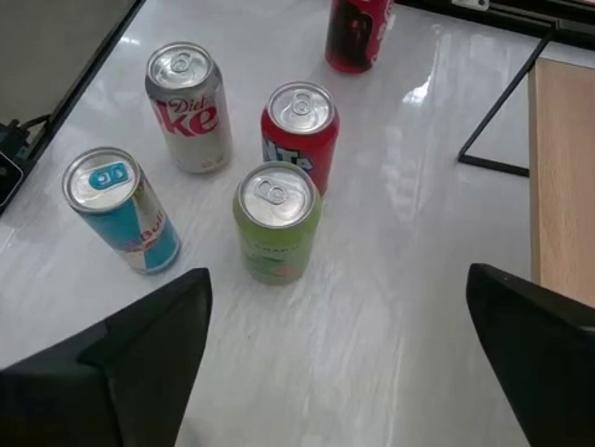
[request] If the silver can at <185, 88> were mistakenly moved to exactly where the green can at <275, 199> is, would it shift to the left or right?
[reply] Right.
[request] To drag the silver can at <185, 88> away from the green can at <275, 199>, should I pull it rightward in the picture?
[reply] No.
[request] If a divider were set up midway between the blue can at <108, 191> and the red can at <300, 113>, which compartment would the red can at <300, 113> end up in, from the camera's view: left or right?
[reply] Right.
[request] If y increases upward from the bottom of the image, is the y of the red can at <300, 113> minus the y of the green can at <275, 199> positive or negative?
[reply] Positive.
